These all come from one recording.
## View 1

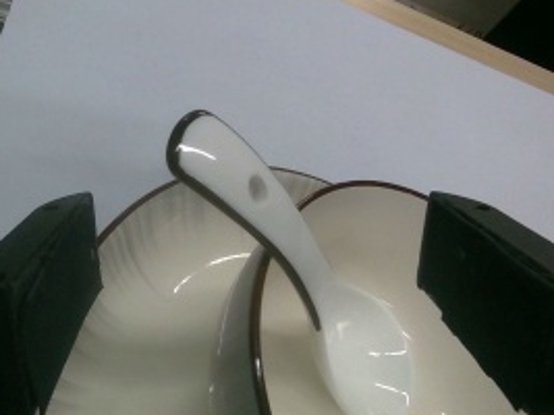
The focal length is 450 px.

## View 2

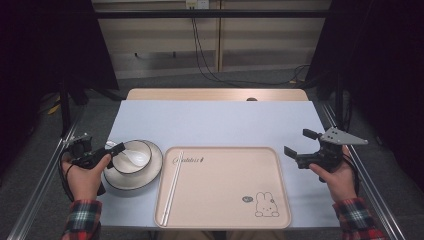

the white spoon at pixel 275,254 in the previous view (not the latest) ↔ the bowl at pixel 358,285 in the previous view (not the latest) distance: 2.6 inches.
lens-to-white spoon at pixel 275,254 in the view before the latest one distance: 4.3 inches.
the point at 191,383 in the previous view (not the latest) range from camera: 6.0 inches.
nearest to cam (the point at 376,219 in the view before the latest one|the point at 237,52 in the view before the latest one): The point at 376,219 in the view before the latest one.
